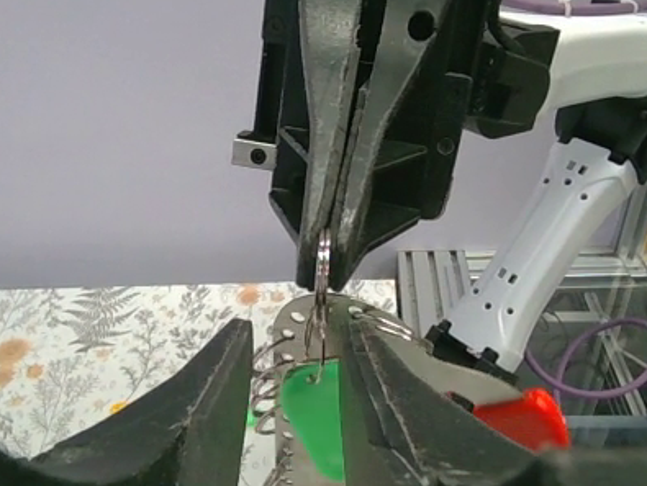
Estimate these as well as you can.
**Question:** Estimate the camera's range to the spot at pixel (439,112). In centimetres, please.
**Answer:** About 21.1 cm.

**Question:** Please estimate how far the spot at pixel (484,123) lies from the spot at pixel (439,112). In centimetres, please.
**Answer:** About 12.9 cm.

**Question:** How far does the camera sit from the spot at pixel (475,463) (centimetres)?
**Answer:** About 7.0 cm.

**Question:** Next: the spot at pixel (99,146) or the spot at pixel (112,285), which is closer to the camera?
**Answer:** The spot at pixel (99,146).

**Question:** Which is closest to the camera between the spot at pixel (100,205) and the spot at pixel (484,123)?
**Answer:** The spot at pixel (484,123).

